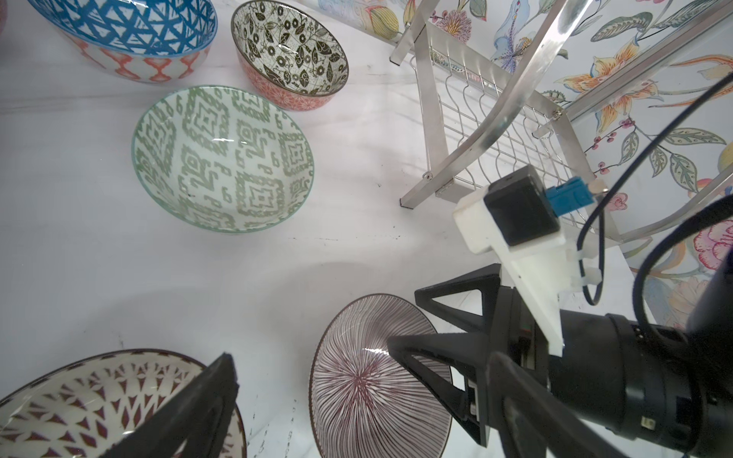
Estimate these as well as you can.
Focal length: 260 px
Please tell me the depth of the spot at (473, 158) as seen from the camera. 24.7 cm.
Checking: how far is the spot at (176, 306) from my camera right now? 18.7 cm.
What's the z-distance of the spot at (355, 282) from the camera? 25.7 cm.
Can you tell how far the spot at (317, 250) is from the camera? 25.2 cm.
So how far away from us is the spot at (110, 57) in this picture? 18.3 cm.
